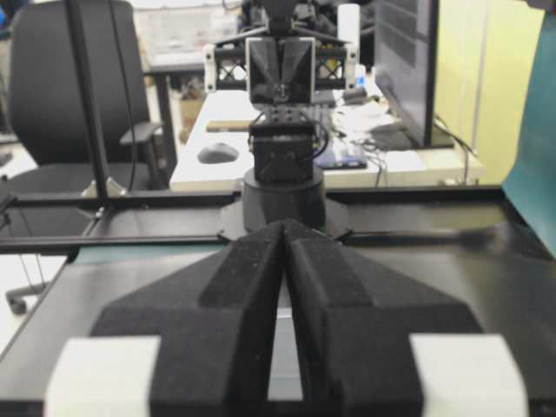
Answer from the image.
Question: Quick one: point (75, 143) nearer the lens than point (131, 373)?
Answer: No.

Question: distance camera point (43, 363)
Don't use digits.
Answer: Five hundred seventy-two millimetres.

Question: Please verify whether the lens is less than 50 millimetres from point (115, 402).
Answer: No.

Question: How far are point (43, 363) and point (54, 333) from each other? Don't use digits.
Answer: Forty-six millimetres.

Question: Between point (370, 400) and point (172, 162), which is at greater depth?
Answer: Point (172, 162).

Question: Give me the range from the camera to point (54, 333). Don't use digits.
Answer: Six hundred twelve millimetres.

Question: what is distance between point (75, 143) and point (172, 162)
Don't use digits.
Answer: Four hundred seventeen millimetres.

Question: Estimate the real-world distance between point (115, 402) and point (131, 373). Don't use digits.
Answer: Five millimetres.

